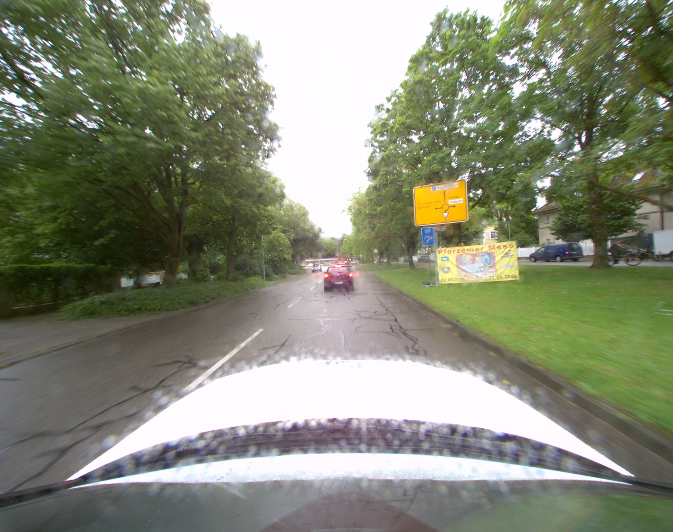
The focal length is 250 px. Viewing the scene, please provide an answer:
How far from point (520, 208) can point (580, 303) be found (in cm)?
1647

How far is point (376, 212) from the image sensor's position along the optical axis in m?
20.6

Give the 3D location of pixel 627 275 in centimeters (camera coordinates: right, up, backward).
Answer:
(1103, -41, -971)

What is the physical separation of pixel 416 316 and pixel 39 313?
45.2 feet

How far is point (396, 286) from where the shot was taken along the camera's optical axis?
1426 cm

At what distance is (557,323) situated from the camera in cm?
485

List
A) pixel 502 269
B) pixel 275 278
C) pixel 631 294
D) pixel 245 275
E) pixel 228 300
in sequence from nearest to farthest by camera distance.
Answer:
pixel 631 294 → pixel 502 269 → pixel 228 300 → pixel 245 275 → pixel 275 278

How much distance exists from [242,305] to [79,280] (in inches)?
297

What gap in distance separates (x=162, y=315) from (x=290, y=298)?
4781 mm

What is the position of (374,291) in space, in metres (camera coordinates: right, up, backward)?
(1.79, -1.41, -13.48)

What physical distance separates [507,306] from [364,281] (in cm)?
1473

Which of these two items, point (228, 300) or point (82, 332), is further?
point (228, 300)

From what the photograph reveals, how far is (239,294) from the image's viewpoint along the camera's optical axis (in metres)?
15.9

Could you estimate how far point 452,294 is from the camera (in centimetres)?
909

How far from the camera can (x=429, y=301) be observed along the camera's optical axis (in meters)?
8.41

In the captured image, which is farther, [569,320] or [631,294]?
[631,294]

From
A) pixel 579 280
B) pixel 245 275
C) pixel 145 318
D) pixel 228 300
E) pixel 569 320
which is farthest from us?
pixel 245 275

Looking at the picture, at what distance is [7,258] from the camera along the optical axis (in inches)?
523

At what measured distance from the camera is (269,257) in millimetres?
28655

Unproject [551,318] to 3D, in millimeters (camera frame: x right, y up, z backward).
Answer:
(4274, -1093, -5127)

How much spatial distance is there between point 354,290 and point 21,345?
11.7 m

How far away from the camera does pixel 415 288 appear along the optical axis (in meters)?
12.2

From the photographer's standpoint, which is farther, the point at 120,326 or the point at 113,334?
the point at 120,326
